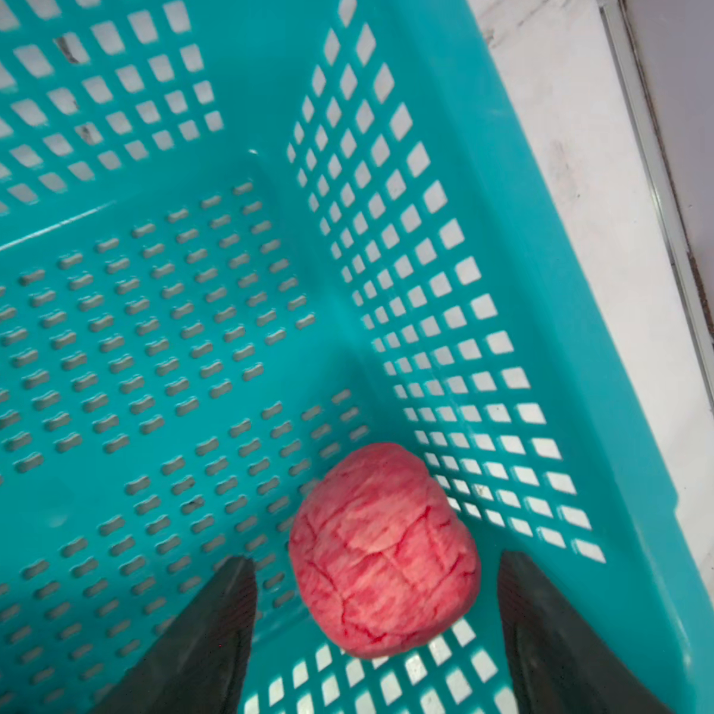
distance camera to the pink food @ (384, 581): 12.8 cm
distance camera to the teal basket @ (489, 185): 9.6 cm
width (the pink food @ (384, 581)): 5.7 cm
